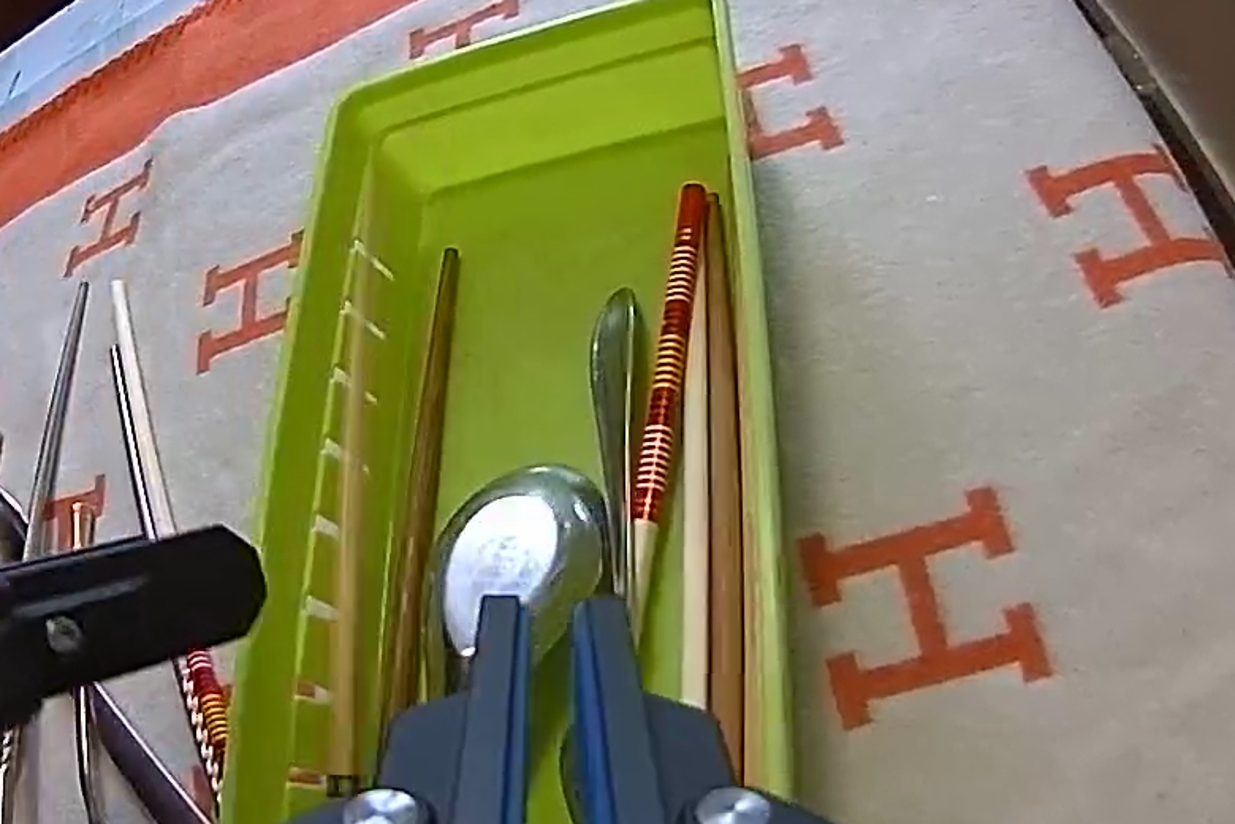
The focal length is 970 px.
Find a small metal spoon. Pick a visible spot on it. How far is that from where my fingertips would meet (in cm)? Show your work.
Where the fingertips would meet: at (553, 637), depth ~ 12.9 cm
Small metal spoon: at (537, 534), depth ~ 21.9 cm
Ahead = object depth - fingertip depth = 21.9 - 12.9 = 9.0 cm
Right of the fingertips ~ -0.3 cm
Down from the fingertips ~ 0.1 cm
Total distance = sqrt(ahead**2 + right**2 + down**2) = sqrt(9.0**2 + (-0.3)**2 + 0.1**2) = 9.0 cm
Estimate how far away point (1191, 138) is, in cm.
74.2
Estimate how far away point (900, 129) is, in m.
0.248
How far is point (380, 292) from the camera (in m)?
0.272
